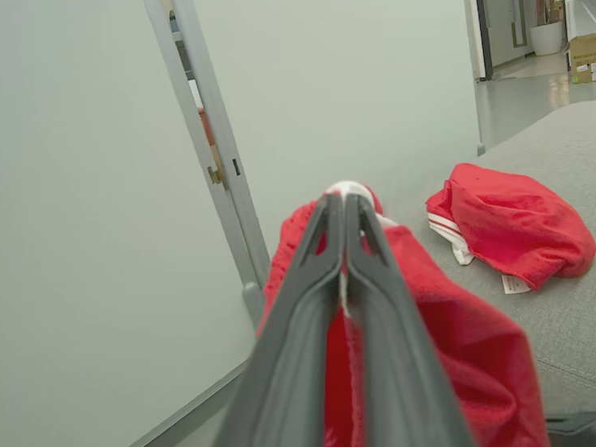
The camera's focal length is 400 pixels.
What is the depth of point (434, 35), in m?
1.20
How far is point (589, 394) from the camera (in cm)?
34.3
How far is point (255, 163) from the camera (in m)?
0.83
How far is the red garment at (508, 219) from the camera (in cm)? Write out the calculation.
Physical span ≈ 19.8 cm
Opposite edges: (446, 180), (587, 270)
Span in the image = √((587 − 446)² + (270 − 180)²) = 167 px
Distance = focal length × physical span ÷ span in the image = 400 × 19.8 ÷ 167 = 47.4 cm
